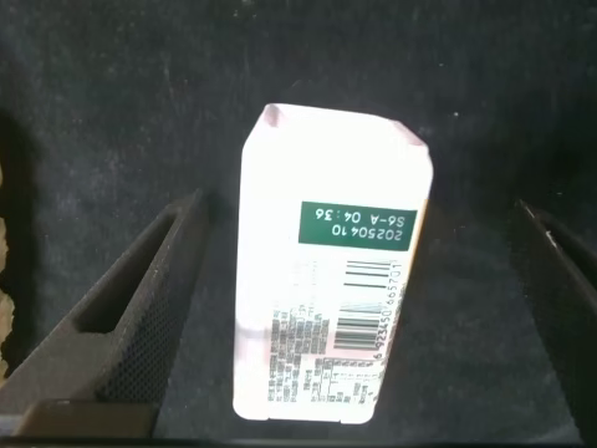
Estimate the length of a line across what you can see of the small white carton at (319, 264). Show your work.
True size ~ 3.9 cm
Edges: (237, 260), (411, 269)
Size in pixels = sqrt((411 - 237)**2 + (269 - 260)**2) = 174 px
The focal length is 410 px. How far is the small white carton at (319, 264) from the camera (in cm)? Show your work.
Depth = focal length * true size / size in pixels = 410 * 3.9 / 174 = 9.2 cm
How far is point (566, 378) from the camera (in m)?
0.092
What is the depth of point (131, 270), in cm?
9.1
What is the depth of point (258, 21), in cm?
9.9
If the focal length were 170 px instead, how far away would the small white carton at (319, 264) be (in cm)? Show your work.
Depth = focal length * true size / size in pixels = 170 * 3.9 / 174 = 3.8 cm
